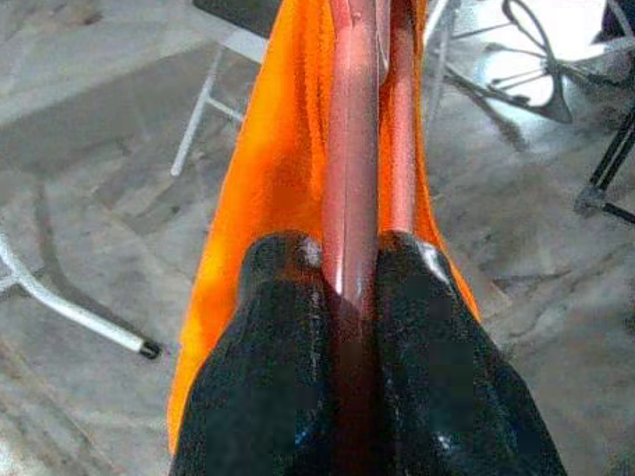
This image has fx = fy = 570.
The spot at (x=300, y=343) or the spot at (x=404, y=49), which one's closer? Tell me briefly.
the spot at (x=300, y=343)
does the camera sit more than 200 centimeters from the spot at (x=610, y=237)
no
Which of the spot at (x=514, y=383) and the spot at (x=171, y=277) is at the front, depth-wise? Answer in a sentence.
It's the spot at (x=514, y=383).
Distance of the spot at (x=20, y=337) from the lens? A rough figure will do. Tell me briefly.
91 centimeters.
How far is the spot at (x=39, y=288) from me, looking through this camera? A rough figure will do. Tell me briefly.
About 85 centimeters.
